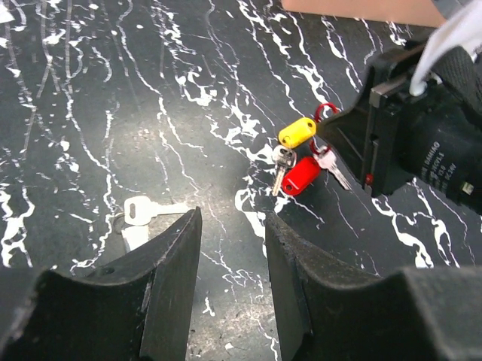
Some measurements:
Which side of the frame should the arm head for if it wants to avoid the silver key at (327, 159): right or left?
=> left
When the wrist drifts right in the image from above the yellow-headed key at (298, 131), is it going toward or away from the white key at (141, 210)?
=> away from
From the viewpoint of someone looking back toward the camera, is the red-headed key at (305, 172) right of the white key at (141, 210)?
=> no
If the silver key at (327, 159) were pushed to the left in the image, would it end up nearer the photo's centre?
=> yes
